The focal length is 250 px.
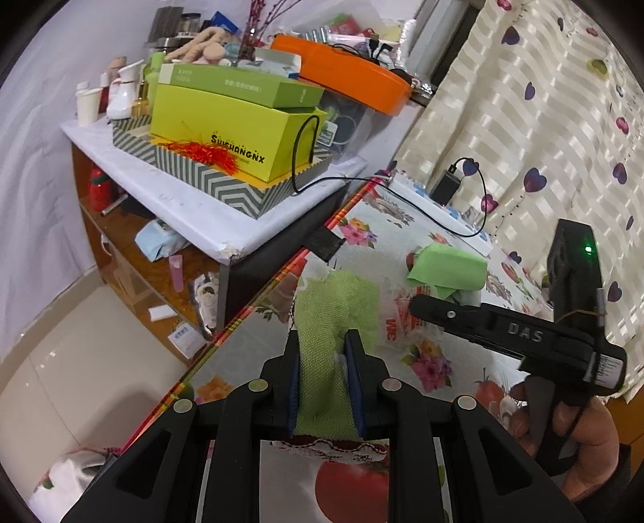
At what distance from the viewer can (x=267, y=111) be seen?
0.241m

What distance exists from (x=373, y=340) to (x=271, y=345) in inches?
2.69

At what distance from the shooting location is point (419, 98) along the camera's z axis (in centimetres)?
42.2

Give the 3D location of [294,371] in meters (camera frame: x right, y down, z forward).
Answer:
(-0.010, 0.038, 0.091)

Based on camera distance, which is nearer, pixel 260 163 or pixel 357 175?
pixel 260 163

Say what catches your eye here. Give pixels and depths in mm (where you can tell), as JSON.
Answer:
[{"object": "woven green cloth", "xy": [334, 318], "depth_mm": 124}, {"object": "patterned curtain", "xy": [543, 121]}, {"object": "orange lid", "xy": [346, 73], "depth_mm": 316}, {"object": "white-topped side table", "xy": [193, 209], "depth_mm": 226}]

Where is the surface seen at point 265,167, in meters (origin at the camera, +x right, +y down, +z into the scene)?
(-0.070, -0.134, 0.290)

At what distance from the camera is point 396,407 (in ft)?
0.224

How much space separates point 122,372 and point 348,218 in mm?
820

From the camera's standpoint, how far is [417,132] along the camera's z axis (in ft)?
1.575

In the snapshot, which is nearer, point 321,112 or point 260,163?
point 260,163

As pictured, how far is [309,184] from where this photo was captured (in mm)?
343

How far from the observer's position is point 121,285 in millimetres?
625

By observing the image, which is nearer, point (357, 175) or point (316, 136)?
point (316, 136)

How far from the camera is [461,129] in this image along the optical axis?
1.385 feet

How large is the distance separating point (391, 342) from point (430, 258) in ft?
0.437

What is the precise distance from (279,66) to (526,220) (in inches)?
25.57

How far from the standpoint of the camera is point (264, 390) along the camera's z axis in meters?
0.076
